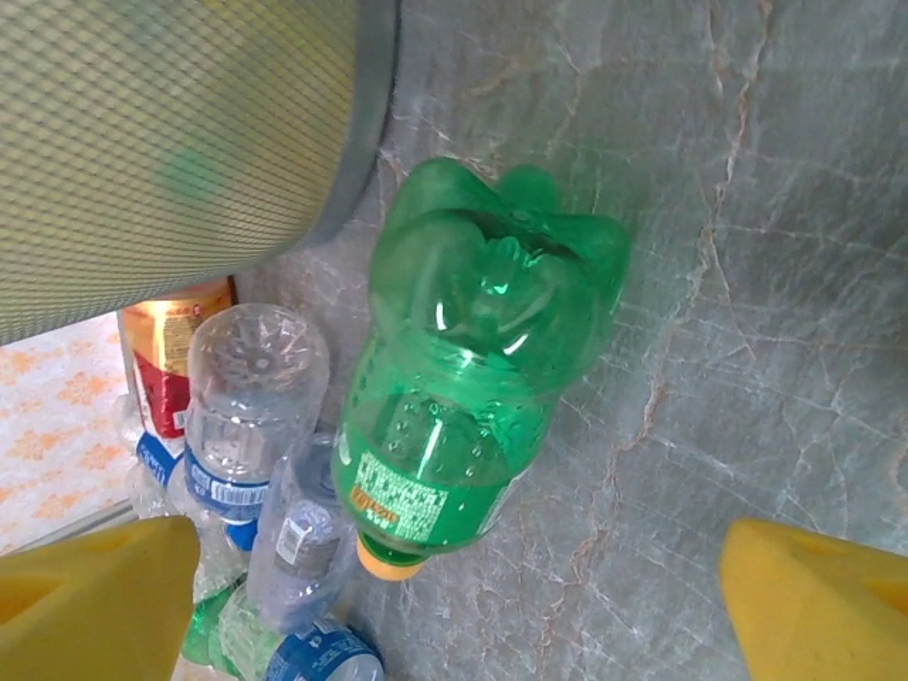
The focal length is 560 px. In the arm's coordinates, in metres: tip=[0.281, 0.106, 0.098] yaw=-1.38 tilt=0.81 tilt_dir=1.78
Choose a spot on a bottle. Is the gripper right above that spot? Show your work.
Bottle: at (475, 372)
Going straight down, the gripper lands at: (688, 373)
Error right in the image ≈ -0.023 m
Error up in the image ≈ 0.013 m
Image right, in the arm's axes = (cos(yaw), sin(yaw)) = (cos(-1.38), sin(-1.38)) = (0.190, -0.982)
Image up, in the arm's axes = (-sin(yaw), cos(yaw)) = (0.982, 0.190)
Move = error right * image right + error up * image up = -0.023 * (0.190, -0.982) + 0.013 * (0.982, 0.190) = (0.008, 0.025) m
Target = tip + move = (0.281, 0.106) + (0.008, 0.025) = (0.289, 0.131) m
Length of the move = sqrt(0.008^2 + 0.025^2) = 0.026 m
Lined up (within 0.02 m)? 0.026 >= 0.02, so no
